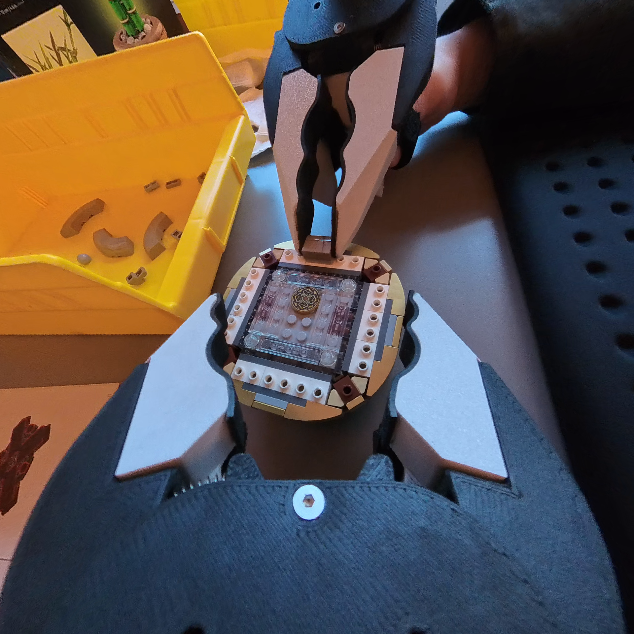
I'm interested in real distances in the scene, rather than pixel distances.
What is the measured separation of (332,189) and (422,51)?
8.2 centimetres

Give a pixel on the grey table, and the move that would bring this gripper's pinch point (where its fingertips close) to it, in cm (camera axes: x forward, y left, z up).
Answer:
[442, 274], offset (2.8, -8.6, 1.5)

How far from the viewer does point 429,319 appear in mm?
108

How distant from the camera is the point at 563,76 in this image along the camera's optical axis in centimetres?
18.3

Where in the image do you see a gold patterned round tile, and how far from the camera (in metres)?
(305, 300), 0.139 metres

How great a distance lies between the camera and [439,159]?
234 millimetres

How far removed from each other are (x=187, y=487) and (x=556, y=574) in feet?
0.24

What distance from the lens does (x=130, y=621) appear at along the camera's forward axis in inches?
1.49

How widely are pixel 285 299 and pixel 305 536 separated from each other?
10.9 centimetres

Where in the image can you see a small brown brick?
[317,247]

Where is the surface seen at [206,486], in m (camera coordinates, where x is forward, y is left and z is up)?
(0.052, 0.022, -0.033)

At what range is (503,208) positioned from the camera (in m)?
0.20

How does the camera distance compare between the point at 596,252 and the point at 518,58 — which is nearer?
the point at 596,252

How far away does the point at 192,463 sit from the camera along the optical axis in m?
0.06

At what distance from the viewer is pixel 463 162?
226mm

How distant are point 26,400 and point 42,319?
0.07 meters

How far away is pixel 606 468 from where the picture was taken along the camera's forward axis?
0.360 feet

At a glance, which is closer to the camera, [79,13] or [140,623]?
[140,623]

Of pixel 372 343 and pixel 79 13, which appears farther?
pixel 79 13

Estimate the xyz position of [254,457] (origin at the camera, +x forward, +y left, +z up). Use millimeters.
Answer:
(150, 35, -79)
